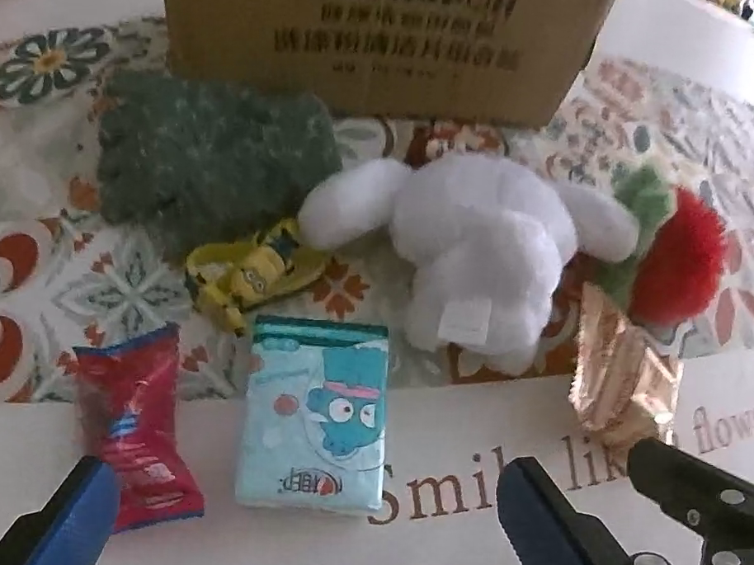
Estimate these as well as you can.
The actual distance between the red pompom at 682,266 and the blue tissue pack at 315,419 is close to 0.191 metres.
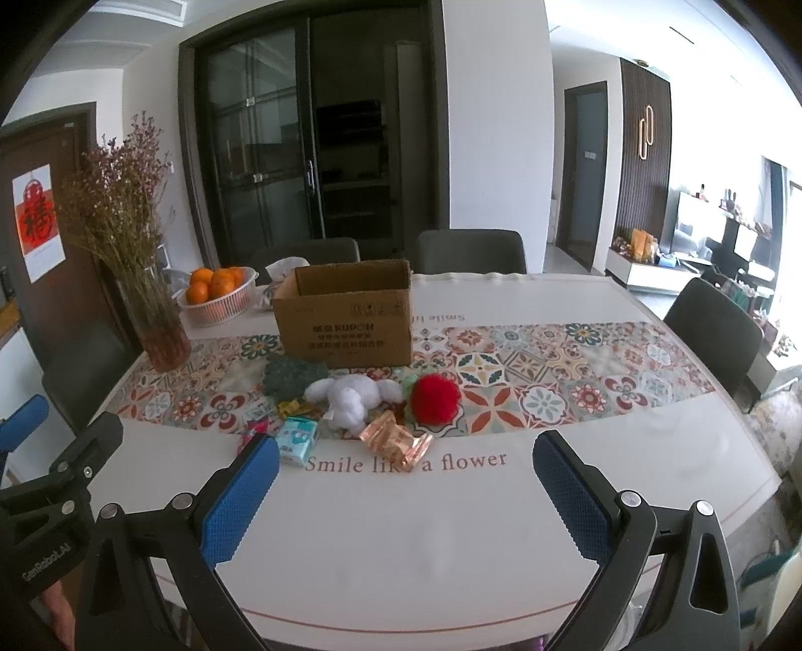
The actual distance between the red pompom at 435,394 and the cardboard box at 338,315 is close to 0.200 metres.
